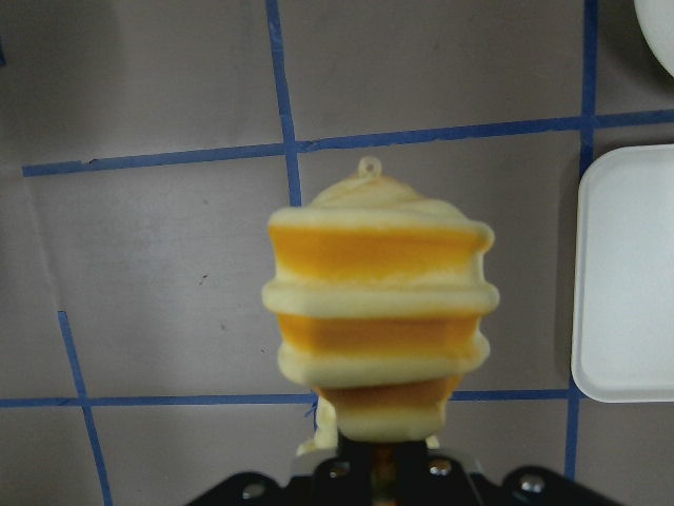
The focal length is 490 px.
camera range to point <633, 35>:
362 millimetres.
straight-line distance point <116, 41> to the bread at pixel <376, 326>:
394 millimetres.
which farther point <646, 85> or the bread at pixel <376, 326>:
Point <646, 85>.
point <421, 419> vs point <579, 224> farther:
Point <579, 224>.
point <116, 41> depth (from camera):
404 millimetres.
depth of point <309, 130>:
408 millimetres.
depth at point <631, 236>:
402 millimetres.
